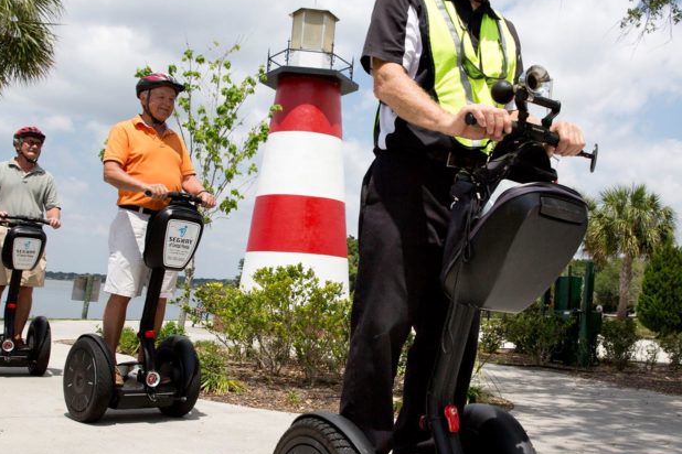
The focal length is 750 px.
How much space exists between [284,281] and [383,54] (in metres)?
5.20

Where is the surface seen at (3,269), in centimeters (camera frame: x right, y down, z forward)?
(-282, 36, 659)

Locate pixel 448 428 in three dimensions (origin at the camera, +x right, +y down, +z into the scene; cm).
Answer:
(30, 56, 209)

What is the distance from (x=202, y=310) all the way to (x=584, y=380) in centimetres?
465

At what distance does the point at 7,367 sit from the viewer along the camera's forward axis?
22.5ft

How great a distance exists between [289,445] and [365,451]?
321 millimetres

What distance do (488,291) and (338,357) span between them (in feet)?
17.3

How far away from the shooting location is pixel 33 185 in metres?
6.63

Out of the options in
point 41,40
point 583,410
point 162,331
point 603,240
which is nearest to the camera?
point 583,410

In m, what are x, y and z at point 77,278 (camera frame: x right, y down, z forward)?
(-5.68, 1.12, 16.87)

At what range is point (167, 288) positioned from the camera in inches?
184

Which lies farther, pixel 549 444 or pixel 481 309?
pixel 549 444

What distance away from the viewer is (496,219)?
1.82 metres

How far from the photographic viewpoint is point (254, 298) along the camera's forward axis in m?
7.13

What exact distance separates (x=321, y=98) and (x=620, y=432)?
11660 millimetres

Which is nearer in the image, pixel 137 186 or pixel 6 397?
pixel 137 186

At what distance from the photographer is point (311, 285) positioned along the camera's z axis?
23.9 ft

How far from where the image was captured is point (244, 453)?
157 inches

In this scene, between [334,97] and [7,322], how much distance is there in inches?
415

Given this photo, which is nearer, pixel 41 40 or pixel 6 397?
pixel 6 397

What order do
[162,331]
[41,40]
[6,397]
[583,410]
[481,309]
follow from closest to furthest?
[481,309], [6,397], [583,410], [162,331], [41,40]

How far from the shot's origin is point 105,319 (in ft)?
15.8

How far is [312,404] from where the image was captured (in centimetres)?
588
